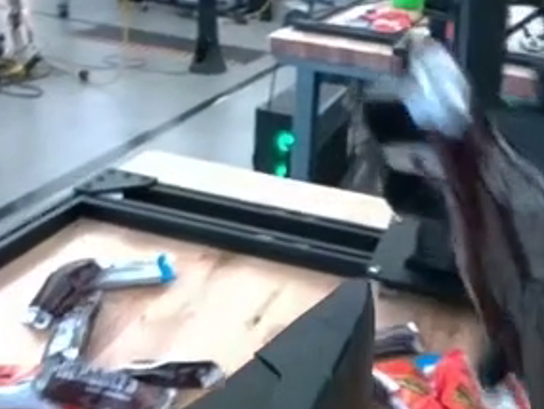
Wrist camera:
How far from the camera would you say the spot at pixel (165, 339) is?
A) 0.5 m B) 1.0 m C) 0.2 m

A) 0.5 m

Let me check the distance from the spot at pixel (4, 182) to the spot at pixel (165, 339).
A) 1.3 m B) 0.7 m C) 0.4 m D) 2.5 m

D) 2.5 m

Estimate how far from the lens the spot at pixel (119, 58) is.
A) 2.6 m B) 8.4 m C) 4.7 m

C) 4.7 m

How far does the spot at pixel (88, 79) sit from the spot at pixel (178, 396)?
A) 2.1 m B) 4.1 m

B) 4.1 m

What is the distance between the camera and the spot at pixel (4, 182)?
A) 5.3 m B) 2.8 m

B) 2.8 m

